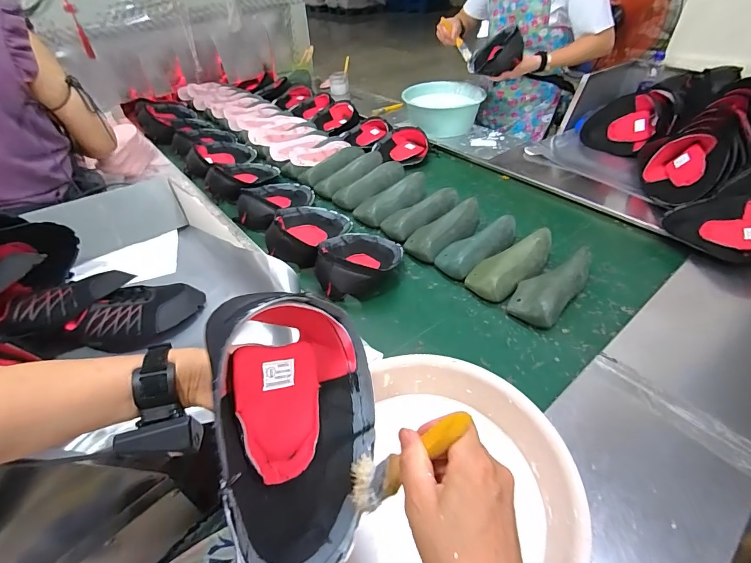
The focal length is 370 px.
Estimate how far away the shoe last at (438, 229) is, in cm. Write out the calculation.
Opposite edges: (406, 252), (477, 201)
True size ≈ 22.4 cm
Apparent size = √((477 - 406)² + (252 - 201)²) = 87 px
Depth = focal length · true size / apparent size = 370 · 22.4 / 87 = 95.3 cm
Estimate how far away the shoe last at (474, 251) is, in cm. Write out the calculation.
Opposite edges: (442, 272), (515, 219)
True size ≈ 21.6 cm
Apparent size = √((515 - 442)² + (272 - 219)²) = 90 px
Depth = focal length · true size / apparent size = 370 · 21.6 / 90 = 88.8 cm
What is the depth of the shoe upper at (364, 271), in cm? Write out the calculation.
Opposite edges: (315, 263), (401, 262)
True size ≈ 19.5 cm
Apparent size = √((401 - 315)² + (263 - 262)²) = 86 px
Depth = focal length · true size / apparent size = 370 · 19.5 / 86 = 83.9 cm
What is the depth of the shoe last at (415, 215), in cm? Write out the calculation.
Opposite edges: (386, 235), (455, 189)
True size ≈ 22.3 cm
Apparent size = √((455 - 386)² + (235 - 189)²) = 83 px
Depth = focal length · true size / apparent size = 370 · 22.3 / 83 = 99.4 cm
